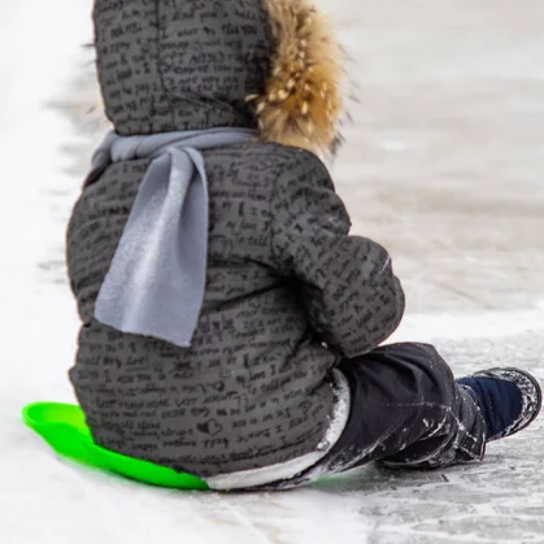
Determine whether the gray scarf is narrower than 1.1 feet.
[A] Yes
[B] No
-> [A]
